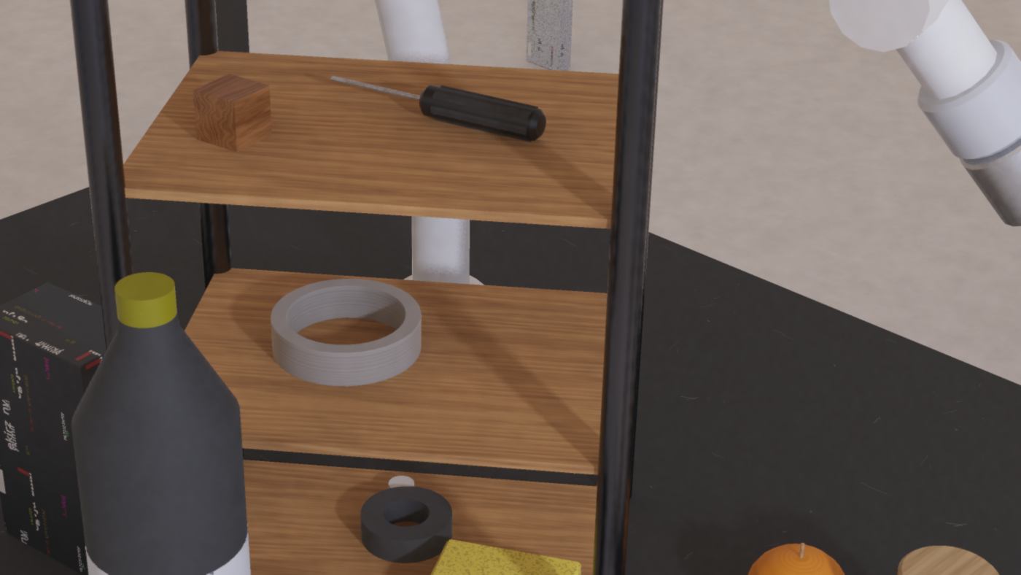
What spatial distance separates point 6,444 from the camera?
1.191 meters

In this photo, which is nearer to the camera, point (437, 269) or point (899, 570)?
point (899, 570)

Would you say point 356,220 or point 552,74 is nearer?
point 552,74

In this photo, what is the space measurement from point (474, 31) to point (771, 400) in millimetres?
3455

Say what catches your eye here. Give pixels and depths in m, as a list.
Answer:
- screwdriver [472, 110]: 1.043 m
- block [233, 112]: 1.009 m

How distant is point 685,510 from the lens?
1277 mm

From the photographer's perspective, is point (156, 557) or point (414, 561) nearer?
point (156, 557)

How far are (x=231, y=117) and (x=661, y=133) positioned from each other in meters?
3.235

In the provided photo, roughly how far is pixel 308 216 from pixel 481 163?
68.5cm

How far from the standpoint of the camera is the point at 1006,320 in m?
3.441

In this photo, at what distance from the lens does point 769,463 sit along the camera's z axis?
1331 mm

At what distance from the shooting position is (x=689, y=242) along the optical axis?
145.77 inches

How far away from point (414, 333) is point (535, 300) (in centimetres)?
11.6

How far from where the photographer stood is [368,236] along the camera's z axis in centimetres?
164.2

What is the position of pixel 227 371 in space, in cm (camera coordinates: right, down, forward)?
(-17.7, 5.3, 111.5)

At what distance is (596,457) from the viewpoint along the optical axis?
40.93 inches

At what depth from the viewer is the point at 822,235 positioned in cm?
374.4

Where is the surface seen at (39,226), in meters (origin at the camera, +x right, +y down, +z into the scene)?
(-0.436, -0.056, 1.647)
